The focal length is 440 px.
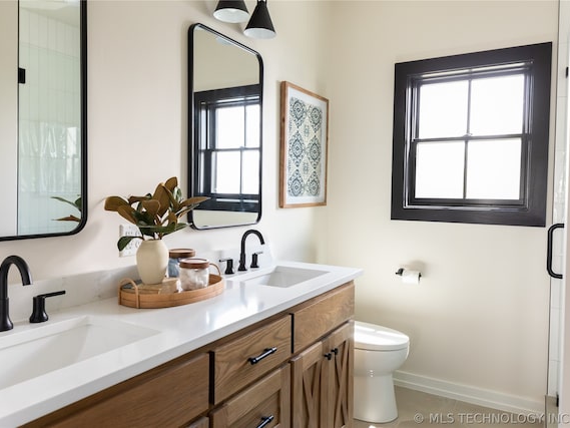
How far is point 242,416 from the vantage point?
1354 millimetres

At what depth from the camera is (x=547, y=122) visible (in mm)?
2475

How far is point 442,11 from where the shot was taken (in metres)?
2.74

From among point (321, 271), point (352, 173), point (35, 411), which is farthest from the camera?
point (352, 173)

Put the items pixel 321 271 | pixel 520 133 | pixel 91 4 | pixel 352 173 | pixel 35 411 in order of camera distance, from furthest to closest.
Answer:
pixel 352 173
pixel 520 133
pixel 321 271
pixel 91 4
pixel 35 411

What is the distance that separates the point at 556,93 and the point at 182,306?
2332 millimetres

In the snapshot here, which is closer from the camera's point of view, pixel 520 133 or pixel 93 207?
pixel 93 207

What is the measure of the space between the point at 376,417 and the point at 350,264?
1022 millimetres

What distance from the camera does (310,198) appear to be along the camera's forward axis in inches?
116

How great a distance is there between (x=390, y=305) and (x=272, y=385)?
166 cm

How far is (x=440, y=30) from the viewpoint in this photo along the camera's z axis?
2.76 meters

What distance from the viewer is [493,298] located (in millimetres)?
2660

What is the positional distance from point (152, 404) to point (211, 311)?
41cm

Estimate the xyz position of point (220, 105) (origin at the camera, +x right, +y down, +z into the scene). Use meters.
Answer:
(-0.31, -0.53, 2.12)

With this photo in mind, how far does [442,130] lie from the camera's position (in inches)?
112

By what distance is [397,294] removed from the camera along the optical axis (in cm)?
295

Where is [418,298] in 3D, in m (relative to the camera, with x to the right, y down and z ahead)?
(0.88, 0.56, 2.89)

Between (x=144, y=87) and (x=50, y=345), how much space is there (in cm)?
100

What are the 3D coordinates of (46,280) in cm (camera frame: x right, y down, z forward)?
(-75, 21, 137)

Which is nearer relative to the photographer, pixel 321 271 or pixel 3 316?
pixel 3 316

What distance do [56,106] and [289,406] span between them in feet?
4.28

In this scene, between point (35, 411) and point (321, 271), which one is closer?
point (35, 411)

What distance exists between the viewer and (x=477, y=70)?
2697 millimetres
